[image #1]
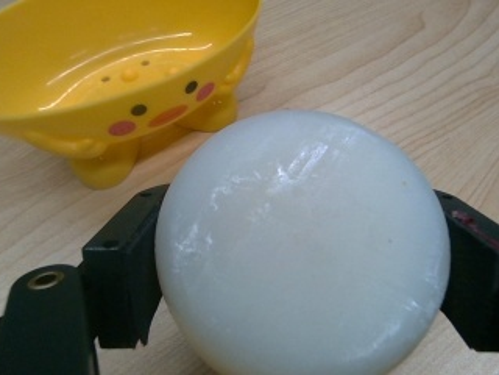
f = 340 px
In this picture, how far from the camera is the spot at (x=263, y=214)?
about 62 mm

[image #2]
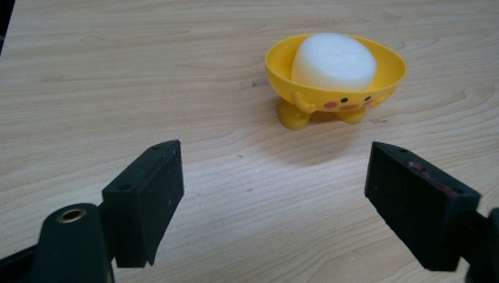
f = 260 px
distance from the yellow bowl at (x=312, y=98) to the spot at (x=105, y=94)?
about 181 mm

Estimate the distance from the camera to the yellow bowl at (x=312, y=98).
about 194 mm

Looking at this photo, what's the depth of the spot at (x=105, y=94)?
about 228 mm

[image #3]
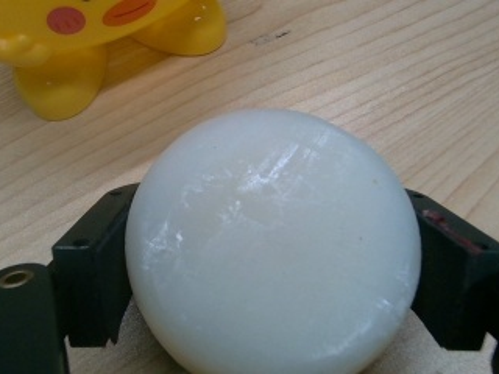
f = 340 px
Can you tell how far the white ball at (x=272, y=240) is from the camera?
about 61 mm

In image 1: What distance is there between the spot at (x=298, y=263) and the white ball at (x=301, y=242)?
about 4 mm

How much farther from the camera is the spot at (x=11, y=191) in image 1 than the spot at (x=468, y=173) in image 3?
38 mm

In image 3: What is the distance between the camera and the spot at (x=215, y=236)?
about 60 mm

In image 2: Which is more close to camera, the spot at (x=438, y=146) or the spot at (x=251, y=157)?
the spot at (x=251, y=157)

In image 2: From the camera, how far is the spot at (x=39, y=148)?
about 190 mm

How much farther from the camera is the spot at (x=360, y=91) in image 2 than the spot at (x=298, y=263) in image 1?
140 mm

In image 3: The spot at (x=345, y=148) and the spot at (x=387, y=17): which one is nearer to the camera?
the spot at (x=345, y=148)

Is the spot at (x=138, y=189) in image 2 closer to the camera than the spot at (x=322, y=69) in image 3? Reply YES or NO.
YES

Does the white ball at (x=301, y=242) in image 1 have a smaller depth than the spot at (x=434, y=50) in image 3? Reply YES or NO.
YES

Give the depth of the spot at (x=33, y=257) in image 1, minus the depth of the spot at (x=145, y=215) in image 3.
80 mm

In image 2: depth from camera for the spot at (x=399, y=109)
about 271 mm

